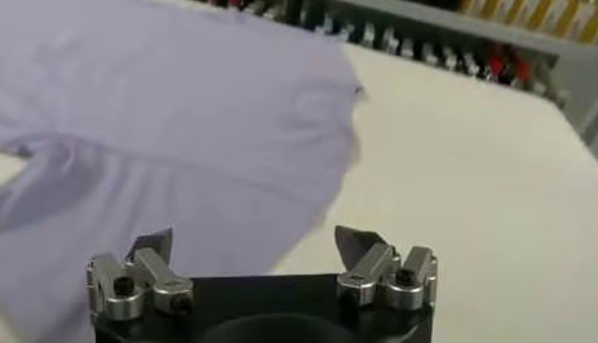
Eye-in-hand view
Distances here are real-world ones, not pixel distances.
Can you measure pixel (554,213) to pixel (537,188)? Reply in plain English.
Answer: About 4 cm apart.
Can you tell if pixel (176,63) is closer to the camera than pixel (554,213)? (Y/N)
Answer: N
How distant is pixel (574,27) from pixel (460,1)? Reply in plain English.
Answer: roughly 33 cm
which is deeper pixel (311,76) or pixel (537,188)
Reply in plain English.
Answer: Pixel (311,76), by depth.
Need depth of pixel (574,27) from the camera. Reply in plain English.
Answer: Looks like 133 cm.
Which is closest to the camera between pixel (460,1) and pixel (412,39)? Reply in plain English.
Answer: It looks like pixel (460,1) is nearer.
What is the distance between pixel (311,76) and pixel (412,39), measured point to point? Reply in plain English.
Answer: About 118 cm.
